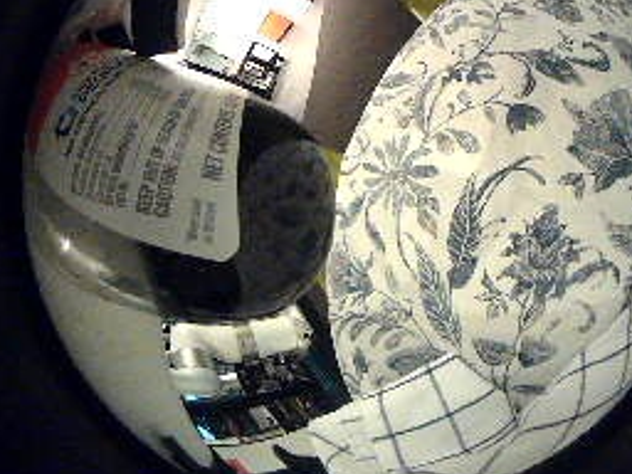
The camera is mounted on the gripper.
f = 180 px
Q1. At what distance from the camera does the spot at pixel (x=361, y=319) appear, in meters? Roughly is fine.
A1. It's 0.25 meters away.

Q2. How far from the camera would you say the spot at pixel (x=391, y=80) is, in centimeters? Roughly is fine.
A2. That's 18 centimeters.

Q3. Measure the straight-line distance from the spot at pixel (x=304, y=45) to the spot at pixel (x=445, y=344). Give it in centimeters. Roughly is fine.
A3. It comes to 352 centimeters.

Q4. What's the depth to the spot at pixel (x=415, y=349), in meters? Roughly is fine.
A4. Roughly 0.18 meters from the viewpoint.

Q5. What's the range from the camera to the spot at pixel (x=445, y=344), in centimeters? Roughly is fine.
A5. 16 centimeters.

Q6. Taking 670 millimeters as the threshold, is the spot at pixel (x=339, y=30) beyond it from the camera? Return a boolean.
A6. True

